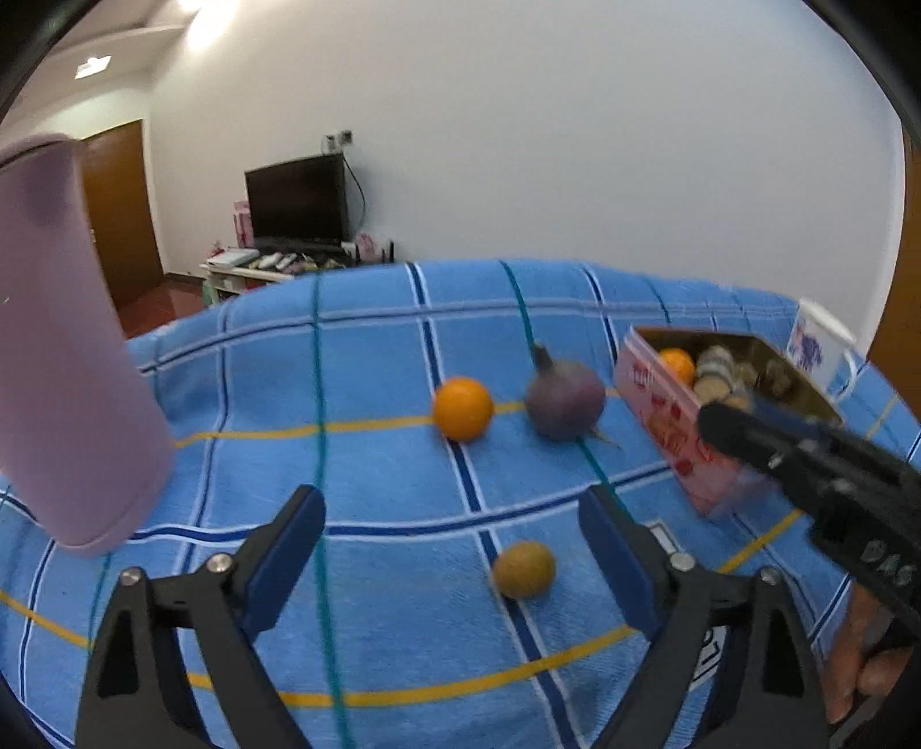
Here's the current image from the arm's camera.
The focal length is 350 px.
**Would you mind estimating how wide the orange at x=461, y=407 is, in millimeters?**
Around 35 millimeters.

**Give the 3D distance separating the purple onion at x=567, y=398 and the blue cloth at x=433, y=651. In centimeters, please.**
Around 14.1 centimeters.

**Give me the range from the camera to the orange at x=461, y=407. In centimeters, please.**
Around 19.4 centimeters.

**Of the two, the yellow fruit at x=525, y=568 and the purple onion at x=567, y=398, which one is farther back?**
The purple onion.

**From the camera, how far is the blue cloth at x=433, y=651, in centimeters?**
Around 11.2 centimeters.

